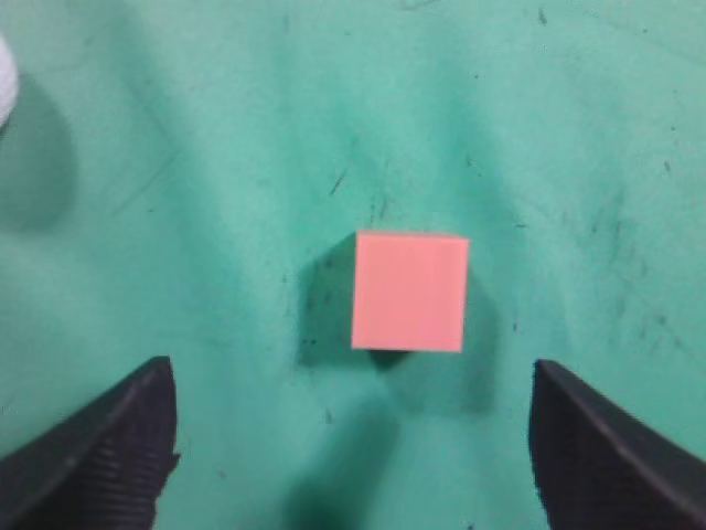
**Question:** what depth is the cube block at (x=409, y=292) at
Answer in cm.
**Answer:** 14.9 cm

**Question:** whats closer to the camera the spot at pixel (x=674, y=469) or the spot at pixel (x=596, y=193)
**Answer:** the spot at pixel (x=674, y=469)

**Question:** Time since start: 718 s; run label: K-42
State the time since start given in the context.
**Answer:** 718 s

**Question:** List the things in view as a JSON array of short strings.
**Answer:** ["pinkish-red block", "green surface with dark marks", "two dark gripper fingers", "partly visible white object"]

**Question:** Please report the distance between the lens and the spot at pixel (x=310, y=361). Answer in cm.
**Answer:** 18.1 cm

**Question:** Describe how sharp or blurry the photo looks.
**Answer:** The photo looks somewhat soft and blurry.

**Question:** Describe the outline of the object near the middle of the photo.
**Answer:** It has a roughly square outline.

